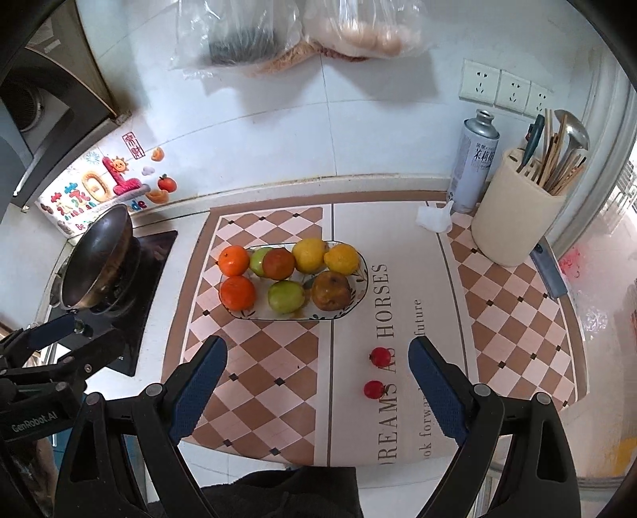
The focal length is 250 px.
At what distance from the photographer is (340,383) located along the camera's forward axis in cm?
35.4

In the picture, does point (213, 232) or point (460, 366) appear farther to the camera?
point (213, 232)

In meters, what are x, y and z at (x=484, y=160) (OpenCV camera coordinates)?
(0.329, -0.215, 0.365)

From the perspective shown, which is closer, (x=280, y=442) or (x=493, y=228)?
(x=280, y=442)

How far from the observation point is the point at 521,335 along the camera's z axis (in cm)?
33.1

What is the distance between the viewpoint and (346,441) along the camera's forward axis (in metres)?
0.30

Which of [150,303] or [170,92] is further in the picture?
[150,303]

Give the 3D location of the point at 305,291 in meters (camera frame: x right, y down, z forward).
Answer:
(-0.020, 0.038, 0.443)

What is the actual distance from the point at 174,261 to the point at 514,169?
0.75 meters

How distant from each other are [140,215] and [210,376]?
2.537 feet

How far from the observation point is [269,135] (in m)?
0.45

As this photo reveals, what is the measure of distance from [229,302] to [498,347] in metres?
0.48

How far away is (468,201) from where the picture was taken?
18.30 inches

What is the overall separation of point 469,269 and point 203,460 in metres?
1.29

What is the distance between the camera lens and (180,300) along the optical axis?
479 millimetres

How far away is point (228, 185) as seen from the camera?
1.868ft

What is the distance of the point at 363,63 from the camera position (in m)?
0.31
